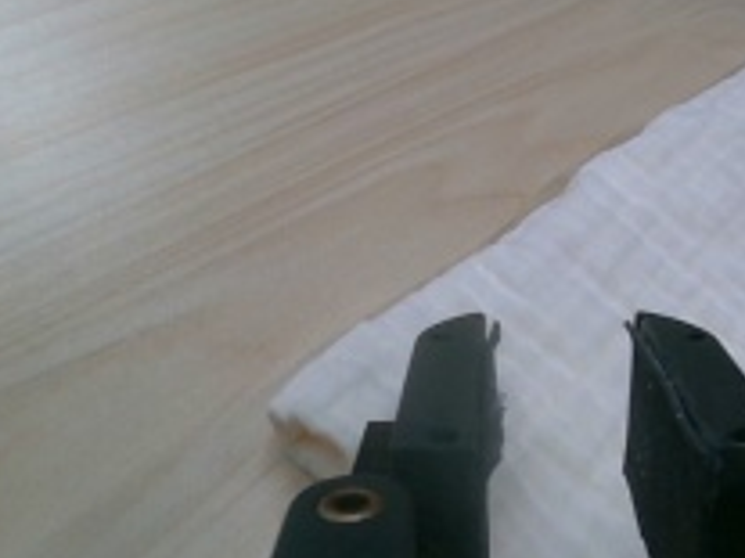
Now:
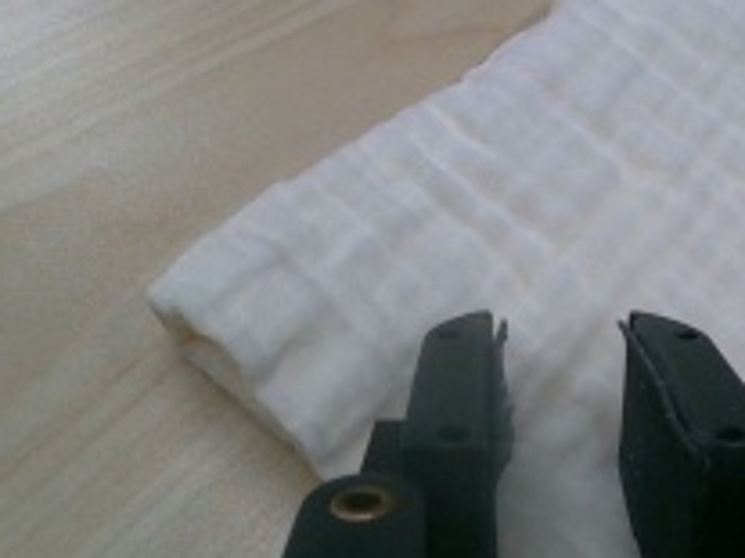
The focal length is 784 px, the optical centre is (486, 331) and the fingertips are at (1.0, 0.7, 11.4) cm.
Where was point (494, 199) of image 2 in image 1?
[528, 337]
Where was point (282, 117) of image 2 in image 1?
[355, 262]
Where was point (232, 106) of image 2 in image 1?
[315, 251]
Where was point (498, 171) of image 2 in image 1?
[530, 315]
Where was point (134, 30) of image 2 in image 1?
[235, 184]
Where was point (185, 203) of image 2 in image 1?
[283, 332]
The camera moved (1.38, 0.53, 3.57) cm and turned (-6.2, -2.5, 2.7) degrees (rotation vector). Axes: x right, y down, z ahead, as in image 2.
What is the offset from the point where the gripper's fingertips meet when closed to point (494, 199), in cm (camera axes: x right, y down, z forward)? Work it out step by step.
Match in image 1: (528, 337)
Lens distortion: small
Corrected for the turn = (528, 337) rotated by (6.2, 2.5, -2.7) degrees = (561, 249)
Shift in x = 561 - 494 = 67 px
Pixels from centre = 561 - 486 = 75 px
Depth = (focal length × move right - pixels from centre × move ahead) / shift = (784 × 1.38 - 75 × 3.57) / 67 = (1081.92 - 267.75) / 67 = 814.17 / 67 = 12.2 cm
Right of the camera = (x - centre x) × depth / focal length = (494 - 486) × 12.2 / 784 = 0.1 cm
Down from the camera = (y - centre y) × depth / focal length = (199 - 331) × 12.2 / 784 = -2.1 cm
From the fingertips = (right, down, depth) - fingertips = (0.1, -2.1, 12.2) - (1.0, 0.7, 11.4) = (-0.9, -2.8, 0.8) cm
If I closed now, would that point be between the fingertips? no
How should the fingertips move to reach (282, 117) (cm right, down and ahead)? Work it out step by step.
Match in image 1: (355, 262)
Lens distortion: small
Corrected for the turn = (355, 262) rotated by (6.2, 2.5, -2.7) degrees = (383, 182)
Shift in x = 383 - 282 = 101 px
Pixels from centre = 383 - 486 = -103 px
Depth = (focal length × move right - pixels from centre × move ahead) / shift = (784 × 1.38 - (-103) × 3.57) / 101 = (1081.92 - (-367.71)) / 101 = 1449.63 / 101 = 14.4 cm
Right of the camera = (x - centre x) × depth / focal length = (282 - 486) × 14.4 / 784 = -3.7 cm
Down from the camera = (y - centre y) × depth / focal length = (117 - 331) × 14.4 / 784 = -3.9 cm
From the fingertips = (right, down, depth) - fingertips = (-3.7, -3.9, 14.4) - (1.0, 0.7, 11.4) = (-4.7, -4.6, 3.0) cm
If I closed now, would that point be between the fingertips? no
